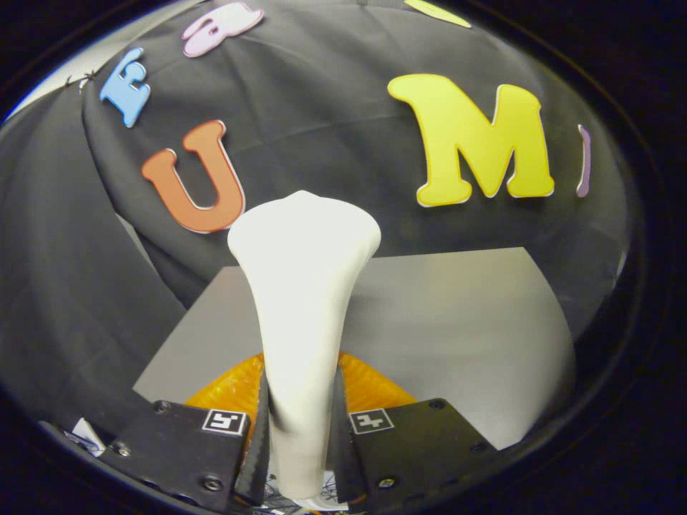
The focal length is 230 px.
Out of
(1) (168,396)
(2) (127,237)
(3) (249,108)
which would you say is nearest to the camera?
(1) (168,396)

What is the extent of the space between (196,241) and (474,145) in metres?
0.72

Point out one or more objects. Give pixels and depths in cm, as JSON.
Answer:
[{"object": "white garment steamer", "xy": [301, 300], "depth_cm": 11.7}, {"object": "grey worktop", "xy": [448, 322], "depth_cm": 18.3}]

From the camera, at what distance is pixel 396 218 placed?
0.47 m

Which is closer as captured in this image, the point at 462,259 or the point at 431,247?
the point at 462,259

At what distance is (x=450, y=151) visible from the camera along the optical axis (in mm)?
366

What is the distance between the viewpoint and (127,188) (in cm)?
41.4

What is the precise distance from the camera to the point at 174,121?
1.078ft

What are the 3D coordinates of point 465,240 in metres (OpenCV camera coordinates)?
(0.295, -0.046, 0.494)

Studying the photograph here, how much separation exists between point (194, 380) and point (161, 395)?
5.2 cm

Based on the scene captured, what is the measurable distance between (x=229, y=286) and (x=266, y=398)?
0.865 feet

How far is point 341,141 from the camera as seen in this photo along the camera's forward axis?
379 millimetres

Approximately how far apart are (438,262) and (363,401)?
21.2 centimetres

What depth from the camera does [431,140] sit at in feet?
1.17

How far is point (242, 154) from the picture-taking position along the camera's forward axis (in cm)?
39.5

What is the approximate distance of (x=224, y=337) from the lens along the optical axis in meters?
0.21

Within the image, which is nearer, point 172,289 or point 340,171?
point 340,171

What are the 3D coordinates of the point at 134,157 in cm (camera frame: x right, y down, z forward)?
(-55.9, -33.2, 37.2)
